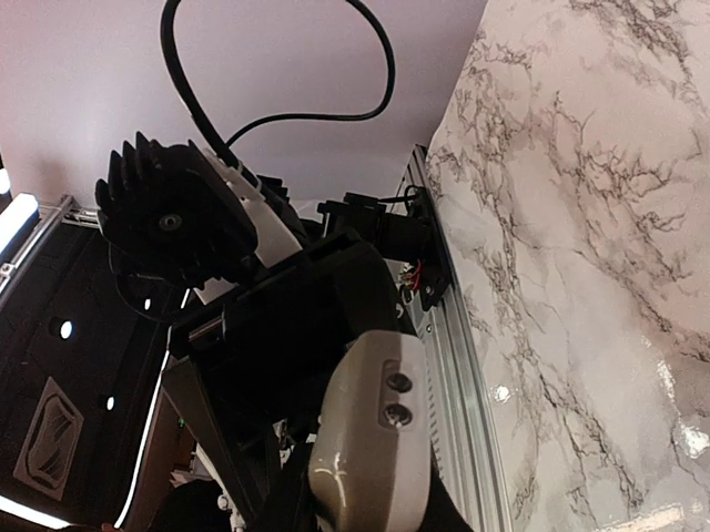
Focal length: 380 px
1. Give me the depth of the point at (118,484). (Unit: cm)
Along the camera's viewing axis, the point at (118,484) is 287.2 cm out.
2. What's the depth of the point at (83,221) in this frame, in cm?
Measured from the camera, the point at (83,221) is 71.0 cm away.
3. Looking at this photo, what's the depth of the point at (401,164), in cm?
The point at (401,164) appears at a camera distance of 67.3 cm.
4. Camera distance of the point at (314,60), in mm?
Seen from the camera, the point at (314,60) lies at a depth of 538 mm.
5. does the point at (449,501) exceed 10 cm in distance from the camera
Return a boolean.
False
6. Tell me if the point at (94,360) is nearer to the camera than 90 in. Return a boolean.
False
